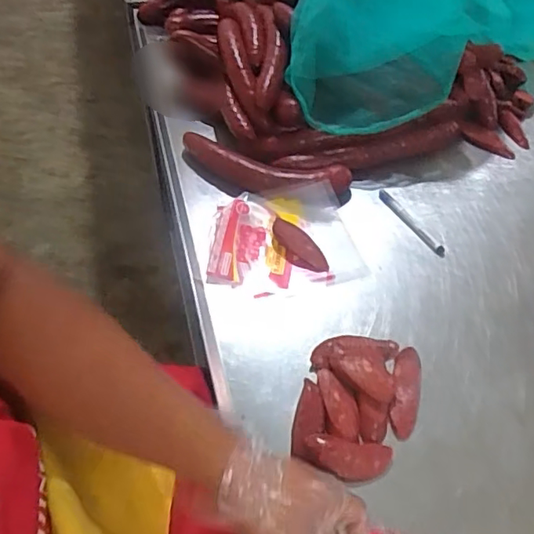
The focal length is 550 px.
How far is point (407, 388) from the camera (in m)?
0.64
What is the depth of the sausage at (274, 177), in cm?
83.6
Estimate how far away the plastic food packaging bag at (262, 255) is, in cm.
76.8
